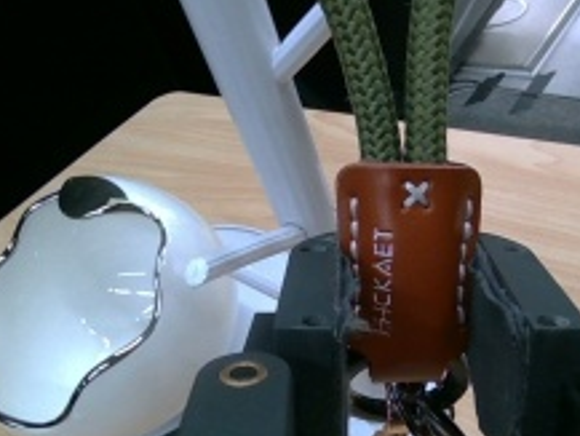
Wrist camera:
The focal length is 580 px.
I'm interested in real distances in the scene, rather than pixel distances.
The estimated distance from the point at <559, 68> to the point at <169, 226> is 61.4 inches.
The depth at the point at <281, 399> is 2.6 inches.
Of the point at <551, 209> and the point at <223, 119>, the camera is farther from the point at <223, 119>.
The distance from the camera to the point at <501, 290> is 3.3 inches.
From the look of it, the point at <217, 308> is 10.9 inches from the camera.
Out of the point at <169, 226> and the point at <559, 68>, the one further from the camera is the point at <559, 68>.
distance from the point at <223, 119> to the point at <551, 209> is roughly 12.6 inches
